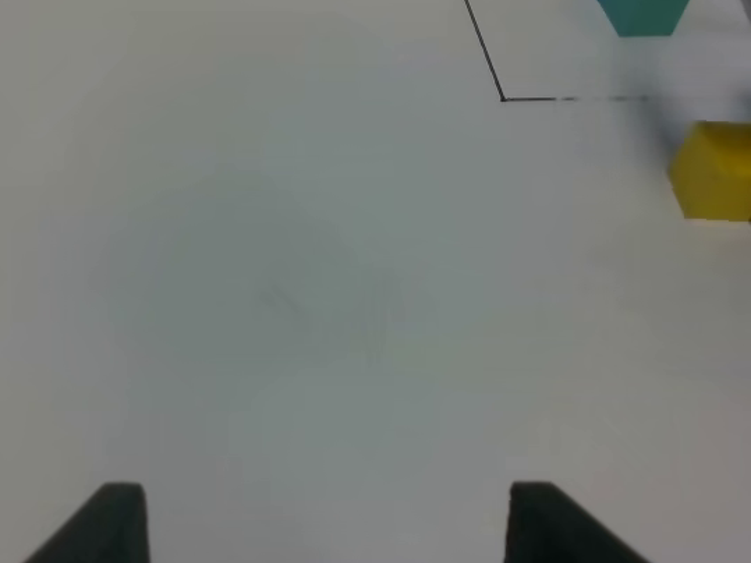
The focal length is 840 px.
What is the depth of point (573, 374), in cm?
41.6
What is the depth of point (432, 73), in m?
0.56
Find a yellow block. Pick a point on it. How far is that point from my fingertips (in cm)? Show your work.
Where the fingertips would meet: pixel (336, 510), depth ≈ 12.4 cm
Yellow block: pixel (709, 173), depth ≈ 47.3 cm
Forward = object depth − fingertip depth = 47.3 − 12.4 = 34.9 cm
Right of the fingertips ≈ 21.7 cm
Down from the fingertips ≈ -10.3 cm
Total distance = √(forward² + right² + down²) = √(34.9² + 21.7² + (-10.3)²) = 42.4 cm
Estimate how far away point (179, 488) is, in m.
0.36
